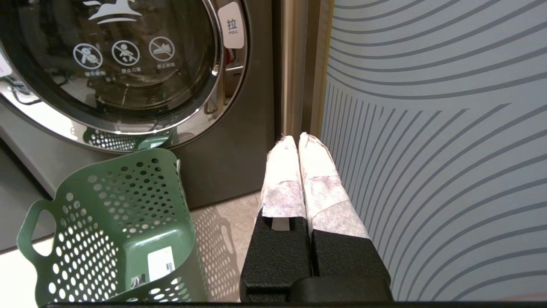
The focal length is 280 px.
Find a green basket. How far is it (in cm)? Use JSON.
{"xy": [124, 241], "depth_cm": 84.0}
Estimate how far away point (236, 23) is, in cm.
61.9
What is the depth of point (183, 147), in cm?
77.4
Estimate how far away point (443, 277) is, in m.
0.26
